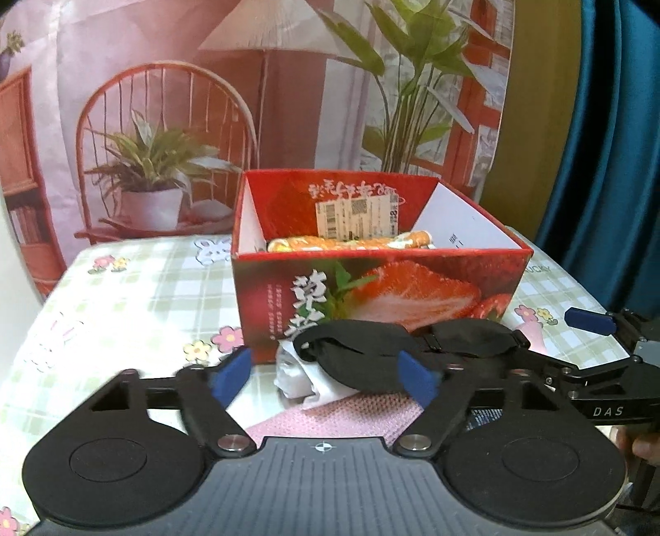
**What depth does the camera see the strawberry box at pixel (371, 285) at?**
approx. 25.3 centimeters

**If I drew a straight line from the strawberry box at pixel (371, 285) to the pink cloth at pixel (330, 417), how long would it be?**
approx. 11.3 centimeters

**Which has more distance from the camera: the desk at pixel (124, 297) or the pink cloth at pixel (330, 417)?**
the desk

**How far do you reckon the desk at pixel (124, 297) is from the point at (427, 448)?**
approx. 41.8 centimeters

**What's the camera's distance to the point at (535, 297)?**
approx. 42.3 centimeters

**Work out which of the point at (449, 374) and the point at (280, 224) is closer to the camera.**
the point at (449, 374)

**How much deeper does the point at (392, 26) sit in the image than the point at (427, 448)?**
approx. 36.3 centimeters

